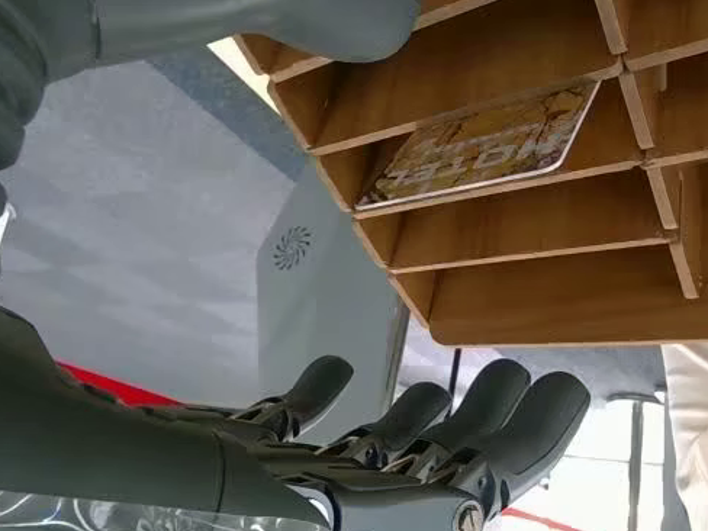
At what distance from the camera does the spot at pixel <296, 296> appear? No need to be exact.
around 113 cm

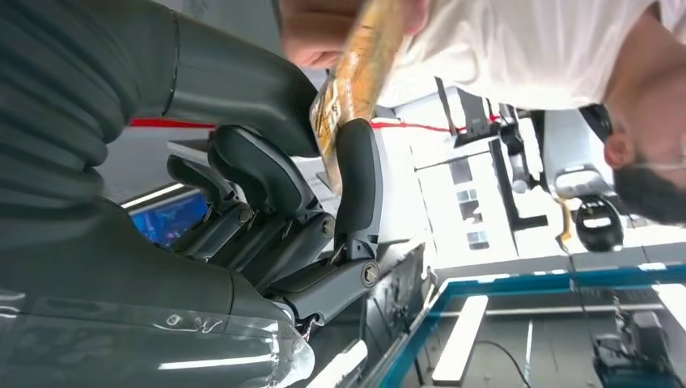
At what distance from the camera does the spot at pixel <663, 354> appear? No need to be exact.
around 144 cm

